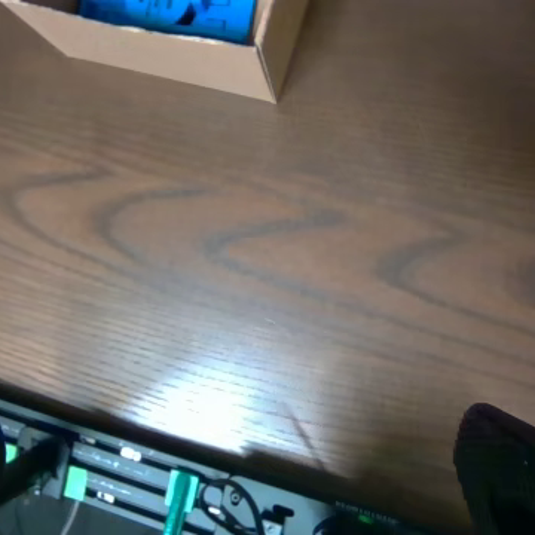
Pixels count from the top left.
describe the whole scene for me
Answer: A dark brown wood-grain tabletop fills most of the view, with a bright light reflection near the lower left. An open cardboard box with something blue inside is partly visible at the top. Along the bottom there's metal rail hardware with green parts and black cables, and a dark object sits at the lower right edge.
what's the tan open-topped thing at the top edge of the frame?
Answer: a cardboard box
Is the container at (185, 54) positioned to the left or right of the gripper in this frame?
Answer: left
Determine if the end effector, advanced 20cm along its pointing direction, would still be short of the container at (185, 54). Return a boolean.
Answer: True
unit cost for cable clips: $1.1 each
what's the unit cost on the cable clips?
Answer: $1.1 each
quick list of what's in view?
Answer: wooden tabletop, cardboard box, blue item, metal rails, green parts, black cables, dark object at right edge
